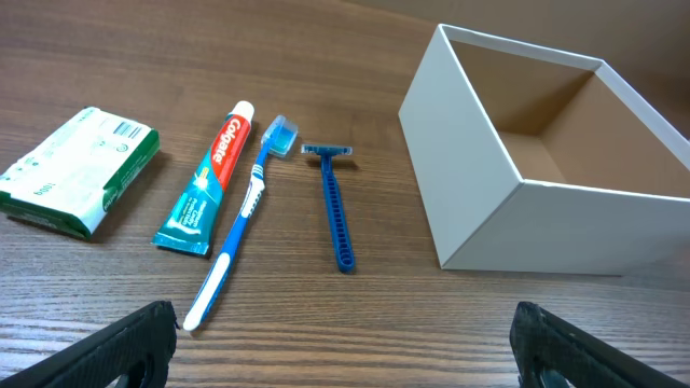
Question: To set a cup down as far from the toothpaste tube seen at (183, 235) as possible, which side of the image should it go on, right or left?
Answer: right

Question: Which side of the toothpaste tube is its near side to the gripper, left or right, as the camera sees it?
Answer: right

